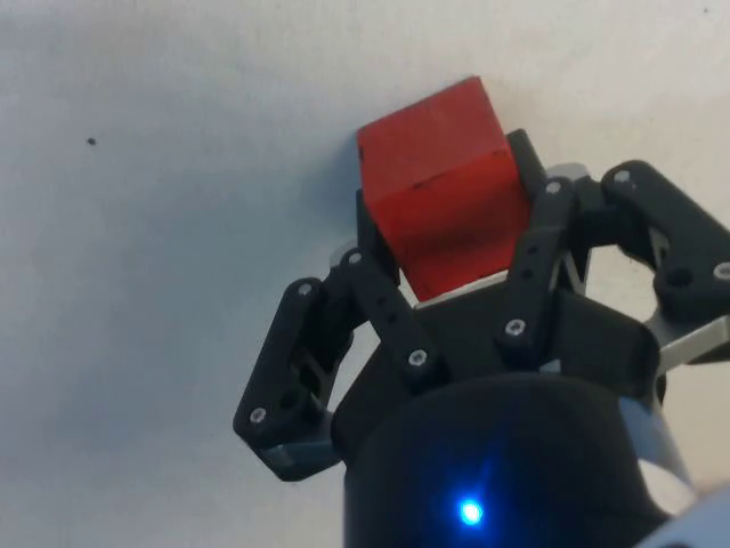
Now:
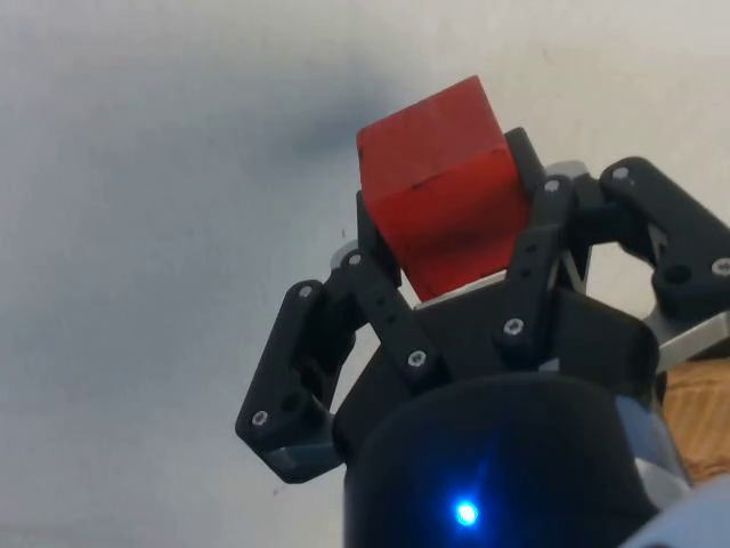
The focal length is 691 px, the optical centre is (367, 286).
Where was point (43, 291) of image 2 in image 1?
[90, 470]
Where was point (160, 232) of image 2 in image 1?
[220, 416]
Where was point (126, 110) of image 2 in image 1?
[201, 313]
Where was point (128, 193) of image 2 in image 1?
[192, 384]
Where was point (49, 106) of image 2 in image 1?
[122, 311]
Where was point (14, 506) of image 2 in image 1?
out of view
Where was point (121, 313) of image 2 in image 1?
[168, 487]
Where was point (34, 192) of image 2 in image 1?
[95, 384]
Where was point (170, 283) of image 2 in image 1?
[223, 461]
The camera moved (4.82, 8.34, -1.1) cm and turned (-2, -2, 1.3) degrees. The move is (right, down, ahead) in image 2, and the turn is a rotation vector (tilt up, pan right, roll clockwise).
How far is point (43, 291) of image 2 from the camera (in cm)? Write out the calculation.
Same point in image 1: (90, 470)
Lens distortion: small
With the camera's turn undone = (90, 470) rotated by (2, 2, -1.3) degrees = (124, 448)
Disparity in y = 448 - 291 = 157 px
Pixels from centre = 448 - 286 = 162 px
Depth = (focal length · move down - pixels from centre · move ahead) / disparity = (691 · 8.34 - 162 · (-1.1)) / 157 = (5762.94 - (-178.2)) / 157 = 5941.14 / 157 = 37.8 cm
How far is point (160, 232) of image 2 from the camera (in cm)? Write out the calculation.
Same point in image 1: (220, 416)
Lens distortion: small
With the camera's turn undone = (220, 416) rotated by (2, 2, -1.3) degrees = (249, 393)
Disparity in y = 393 - 232 = 161 px
Pixels from centre = 393 - 286 = 107 px
Depth = (focal length · move down - pixels from centre · move ahead) / disparity = (691 · 8.34 - 107 · (-1.1)) / 161 = (5762.94 - (-117.7)) / 161 = 5880.64 / 161 = 36.5 cm
